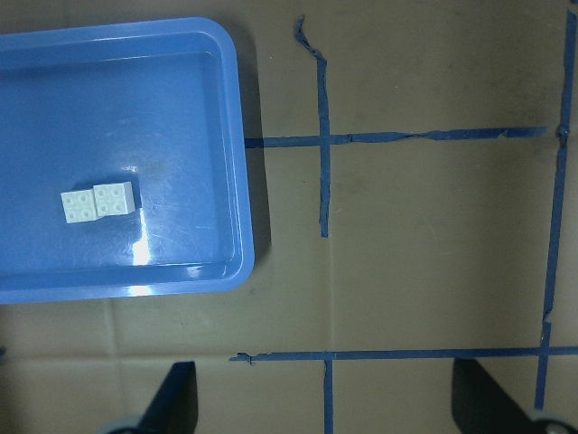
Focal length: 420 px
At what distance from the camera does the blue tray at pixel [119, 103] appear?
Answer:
42.9 centimetres
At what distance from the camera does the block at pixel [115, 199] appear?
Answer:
42.9 centimetres
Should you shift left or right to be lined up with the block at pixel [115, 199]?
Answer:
left
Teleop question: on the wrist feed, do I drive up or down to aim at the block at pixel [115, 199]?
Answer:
up
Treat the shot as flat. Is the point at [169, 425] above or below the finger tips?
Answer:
below
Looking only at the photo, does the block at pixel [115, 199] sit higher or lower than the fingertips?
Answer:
higher
